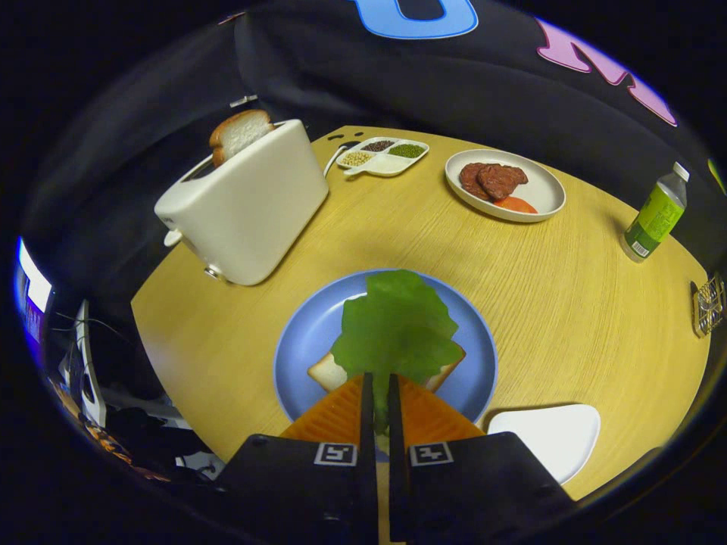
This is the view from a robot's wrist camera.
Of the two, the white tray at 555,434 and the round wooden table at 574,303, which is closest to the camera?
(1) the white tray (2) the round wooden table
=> 1
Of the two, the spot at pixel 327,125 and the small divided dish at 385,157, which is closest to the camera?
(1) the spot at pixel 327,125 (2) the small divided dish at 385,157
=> 2
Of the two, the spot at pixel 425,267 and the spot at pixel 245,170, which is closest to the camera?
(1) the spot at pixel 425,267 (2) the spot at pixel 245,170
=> 2
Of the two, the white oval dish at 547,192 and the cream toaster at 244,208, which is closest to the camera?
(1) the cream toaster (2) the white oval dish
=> 1
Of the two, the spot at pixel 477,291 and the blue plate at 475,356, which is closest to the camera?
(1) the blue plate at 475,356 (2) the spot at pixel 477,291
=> 1
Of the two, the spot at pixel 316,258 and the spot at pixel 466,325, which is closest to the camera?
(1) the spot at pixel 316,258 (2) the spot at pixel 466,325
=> 2
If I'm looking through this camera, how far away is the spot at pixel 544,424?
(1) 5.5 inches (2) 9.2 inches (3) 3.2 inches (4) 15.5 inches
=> 1
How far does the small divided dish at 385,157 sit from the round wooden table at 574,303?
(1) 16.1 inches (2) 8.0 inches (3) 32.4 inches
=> 1
